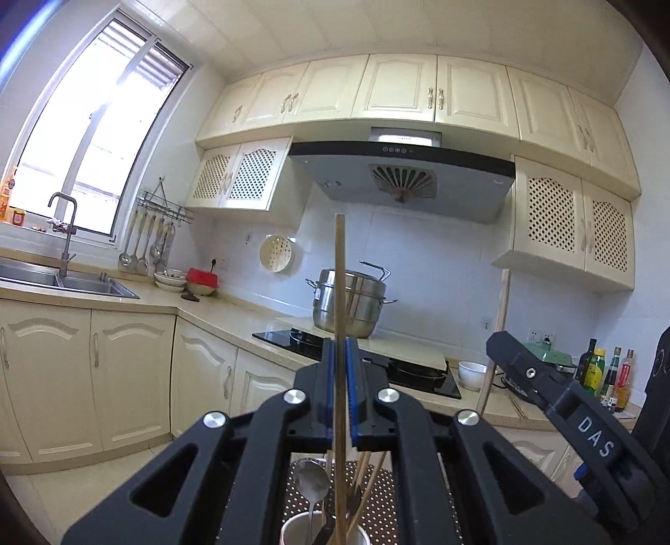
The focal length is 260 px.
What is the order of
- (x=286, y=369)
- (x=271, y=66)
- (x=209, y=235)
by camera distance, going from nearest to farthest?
1. (x=286, y=369)
2. (x=271, y=66)
3. (x=209, y=235)

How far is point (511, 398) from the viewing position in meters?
0.692

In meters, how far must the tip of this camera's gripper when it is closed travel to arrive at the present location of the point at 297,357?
0.718

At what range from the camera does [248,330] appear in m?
0.984

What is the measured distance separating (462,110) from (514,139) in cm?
25.0

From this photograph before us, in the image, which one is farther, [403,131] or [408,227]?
[408,227]

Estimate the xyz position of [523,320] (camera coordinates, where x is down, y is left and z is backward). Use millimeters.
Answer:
(200, -928, -1021)

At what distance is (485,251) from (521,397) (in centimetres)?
71.7

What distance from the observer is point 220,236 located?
1695 millimetres

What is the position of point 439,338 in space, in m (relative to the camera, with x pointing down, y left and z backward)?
(0.280, -0.498, -1.157)

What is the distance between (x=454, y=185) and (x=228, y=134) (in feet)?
4.174

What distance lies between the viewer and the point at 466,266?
1.147 metres

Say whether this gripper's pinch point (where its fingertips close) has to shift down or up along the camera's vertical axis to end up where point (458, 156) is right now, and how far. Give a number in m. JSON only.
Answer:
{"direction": "up", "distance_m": 0.458}

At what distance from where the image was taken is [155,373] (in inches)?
35.11

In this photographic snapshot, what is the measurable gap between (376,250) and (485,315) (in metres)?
0.652

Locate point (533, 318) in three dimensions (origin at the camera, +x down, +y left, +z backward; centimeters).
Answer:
(19.3, -98.8, -100.0)

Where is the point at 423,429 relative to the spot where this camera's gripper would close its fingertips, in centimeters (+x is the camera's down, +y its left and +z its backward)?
(0.9, -2.6, 6.8)

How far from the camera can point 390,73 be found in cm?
94.3

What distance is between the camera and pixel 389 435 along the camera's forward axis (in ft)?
0.220

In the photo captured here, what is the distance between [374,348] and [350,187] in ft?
2.539

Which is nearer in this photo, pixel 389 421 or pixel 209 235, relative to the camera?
pixel 389 421

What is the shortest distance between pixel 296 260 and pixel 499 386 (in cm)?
123.7

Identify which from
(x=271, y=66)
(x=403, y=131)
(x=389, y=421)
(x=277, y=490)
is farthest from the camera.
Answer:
(x=271, y=66)

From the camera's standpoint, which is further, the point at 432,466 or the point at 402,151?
the point at 402,151

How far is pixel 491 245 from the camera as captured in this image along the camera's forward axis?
111.0 cm

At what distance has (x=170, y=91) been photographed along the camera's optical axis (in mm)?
1087

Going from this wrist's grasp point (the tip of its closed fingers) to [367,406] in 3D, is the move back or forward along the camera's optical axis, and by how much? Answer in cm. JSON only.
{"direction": "back", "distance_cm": 5.1}
